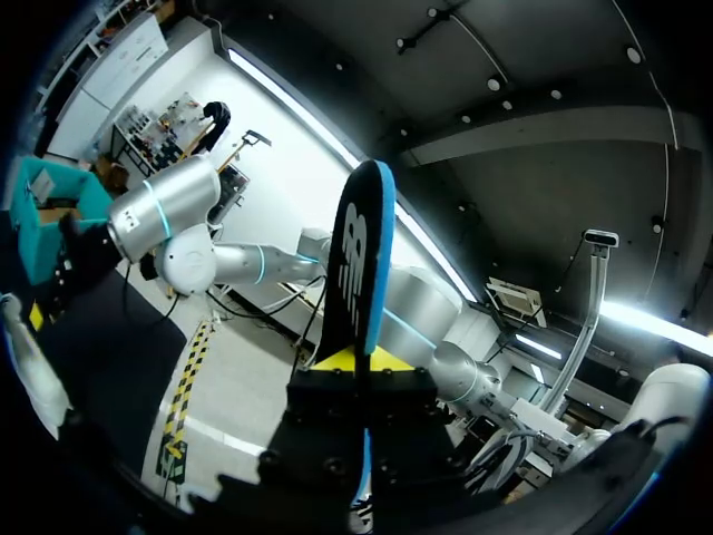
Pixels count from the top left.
Query: How far is the insole near column 364, row 246 located from the spot at pixel column 452, row 99? Measure in meters. Reply in plain English.
Result: Straight-line distance, the insole near column 364, row 246 to the spot at pixel column 452, row 99: 2.62 m.
Query: How far away does the insole near column 364, row 246 sit from the point where this was shot? Measure in meters. Use a full sentence.
Result: From the viewpoint of this photo, the insole near column 364, row 246 is 0.11 m away.
Query: Which is further into the scene, the spot at pixel column 452, row 99 or the spot at pixel column 304, row 311? Use a full sentence.
Result: Of the two, the spot at pixel column 452, row 99 and the spot at pixel column 304, row 311, the farther is the spot at pixel column 304, row 311.
Query: Which of these is closer to the viewer: the spot at pixel column 521, row 122 or the spot at pixel column 513, row 215? Use a full sentence.
Result: Looking at the spot at pixel column 521, row 122 and the spot at pixel column 513, row 215, the camera sits closer to the spot at pixel column 521, row 122.
Query: What's the range from the camera to the spot at pixel column 443, row 217? Measure in meters. Use a full sentence.
Result: The distance between the lens and the spot at pixel column 443, row 217 is 3.43 m.
